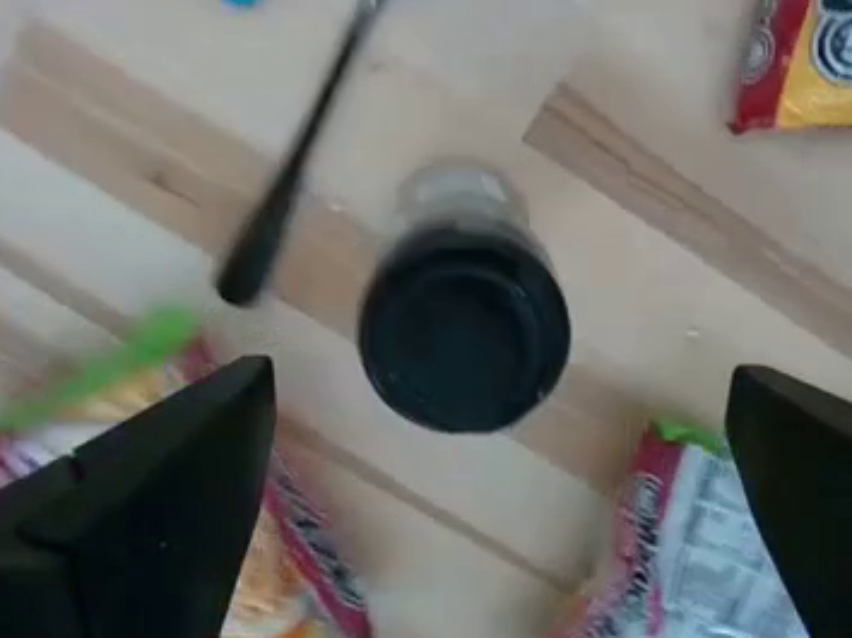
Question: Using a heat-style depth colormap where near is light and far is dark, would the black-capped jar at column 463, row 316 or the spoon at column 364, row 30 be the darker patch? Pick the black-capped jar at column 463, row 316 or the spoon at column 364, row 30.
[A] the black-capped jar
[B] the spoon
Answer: B

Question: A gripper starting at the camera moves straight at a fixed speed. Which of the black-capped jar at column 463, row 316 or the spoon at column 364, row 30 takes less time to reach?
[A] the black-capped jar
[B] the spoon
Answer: A

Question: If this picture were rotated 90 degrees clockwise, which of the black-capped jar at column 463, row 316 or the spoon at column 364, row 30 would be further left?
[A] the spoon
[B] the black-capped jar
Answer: B

